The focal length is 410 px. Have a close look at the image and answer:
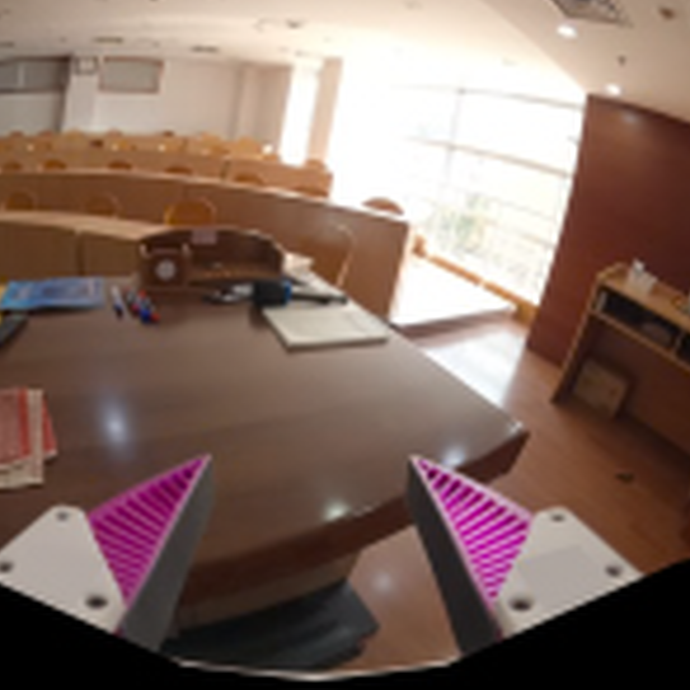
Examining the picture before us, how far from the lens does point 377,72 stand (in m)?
5.133

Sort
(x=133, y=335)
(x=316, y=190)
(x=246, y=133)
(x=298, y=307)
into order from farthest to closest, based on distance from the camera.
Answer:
1. (x=246, y=133)
2. (x=316, y=190)
3. (x=298, y=307)
4. (x=133, y=335)

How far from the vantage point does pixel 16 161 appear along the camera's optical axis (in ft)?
9.865

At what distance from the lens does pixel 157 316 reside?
0.852m

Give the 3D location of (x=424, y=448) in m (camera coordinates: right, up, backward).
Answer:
(0.132, -0.170, -0.653)

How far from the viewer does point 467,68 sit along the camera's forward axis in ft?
11.984

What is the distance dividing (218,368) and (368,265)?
2566 mm

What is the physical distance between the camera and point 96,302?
2.754 ft

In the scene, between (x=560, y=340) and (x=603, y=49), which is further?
(x=560, y=340)

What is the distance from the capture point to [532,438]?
8.505ft

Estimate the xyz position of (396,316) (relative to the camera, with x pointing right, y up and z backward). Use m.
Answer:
(0.450, 0.240, -3.545)

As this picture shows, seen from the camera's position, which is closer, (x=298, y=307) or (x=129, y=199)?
(x=298, y=307)

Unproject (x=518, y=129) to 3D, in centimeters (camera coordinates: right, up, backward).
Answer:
(212.6, 249.6, -408.0)

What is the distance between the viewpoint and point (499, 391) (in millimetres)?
3085

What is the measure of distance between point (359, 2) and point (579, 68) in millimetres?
1795

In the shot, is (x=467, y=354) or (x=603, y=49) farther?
(x=467, y=354)

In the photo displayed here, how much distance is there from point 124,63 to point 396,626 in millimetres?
8304

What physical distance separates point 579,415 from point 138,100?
26.298 feet

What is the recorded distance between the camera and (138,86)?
5.611m

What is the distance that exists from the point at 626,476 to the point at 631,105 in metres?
3.081

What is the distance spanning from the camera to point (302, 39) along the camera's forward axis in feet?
12.728

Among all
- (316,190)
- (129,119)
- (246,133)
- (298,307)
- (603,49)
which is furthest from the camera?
(246,133)

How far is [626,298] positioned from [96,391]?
11.106ft
